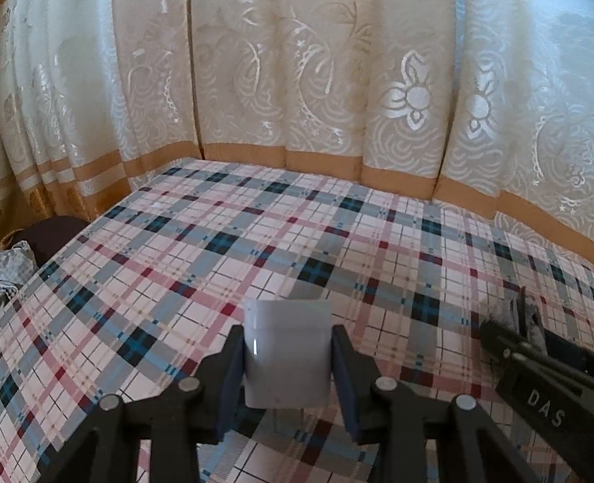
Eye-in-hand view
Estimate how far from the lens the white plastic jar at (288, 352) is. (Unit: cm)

10.2 centimetres

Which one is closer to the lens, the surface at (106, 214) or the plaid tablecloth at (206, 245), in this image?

the plaid tablecloth at (206, 245)

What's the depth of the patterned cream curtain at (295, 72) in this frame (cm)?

25.6 centimetres

